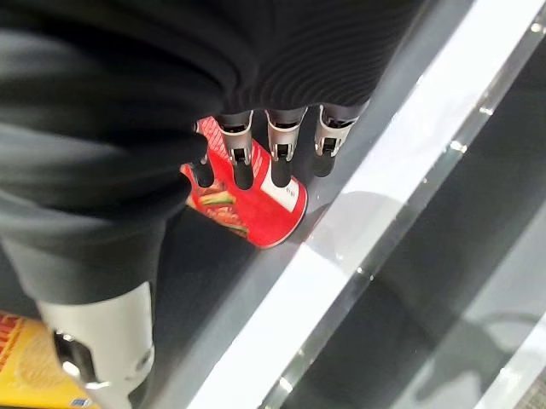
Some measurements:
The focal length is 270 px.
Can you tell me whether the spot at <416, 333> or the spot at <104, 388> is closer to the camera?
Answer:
The spot at <104, 388>.
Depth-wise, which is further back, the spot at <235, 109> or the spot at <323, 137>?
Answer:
The spot at <323, 137>.
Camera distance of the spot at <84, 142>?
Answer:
~4.0 cm.
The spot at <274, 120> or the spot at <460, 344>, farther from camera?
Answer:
The spot at <460, 344>.
